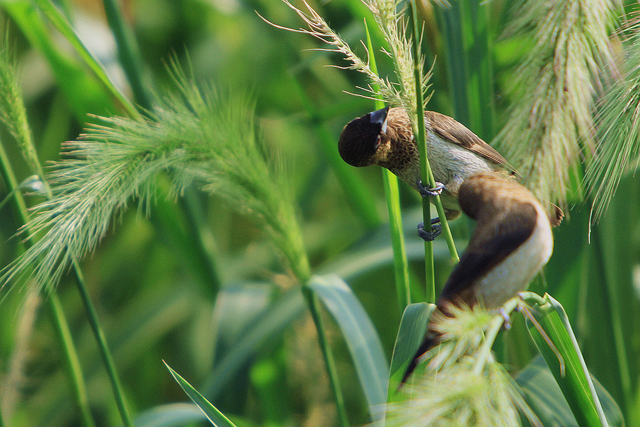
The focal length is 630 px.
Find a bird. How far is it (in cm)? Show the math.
Pixel: (492, 249)
Endpoints: (400, 384), (524, 186)
Apparent size = sqrt((524 - 400)**2 + (384 - 186)**2) = 234 px
Actual size ~ 8.6 cm
Depth = focal length * actual size / apparent size = 630 * 8.6 / 234 = 23.2 cm
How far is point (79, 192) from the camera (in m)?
0.313
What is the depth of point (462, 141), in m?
0.309
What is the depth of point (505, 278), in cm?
23.3
